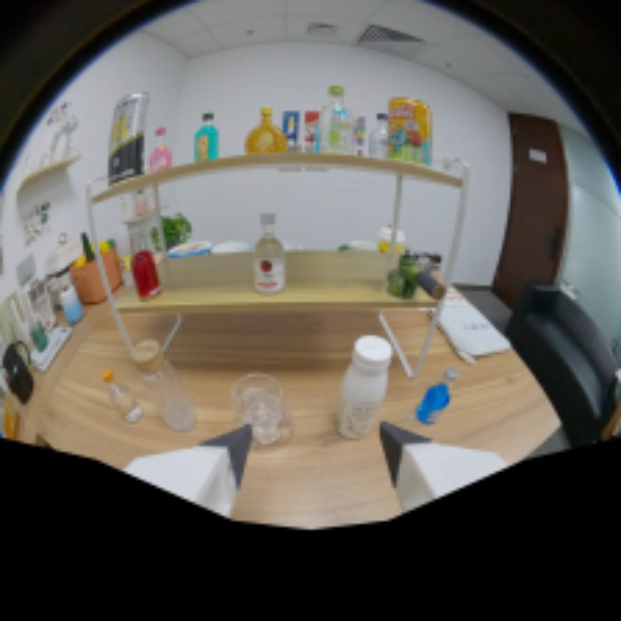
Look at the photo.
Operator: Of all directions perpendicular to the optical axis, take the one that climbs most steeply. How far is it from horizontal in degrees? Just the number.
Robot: 59
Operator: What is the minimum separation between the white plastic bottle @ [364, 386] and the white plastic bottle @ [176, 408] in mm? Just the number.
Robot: 190
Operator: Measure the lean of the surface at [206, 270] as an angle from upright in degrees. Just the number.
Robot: 89
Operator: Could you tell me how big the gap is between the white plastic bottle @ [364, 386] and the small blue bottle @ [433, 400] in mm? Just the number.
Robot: 87
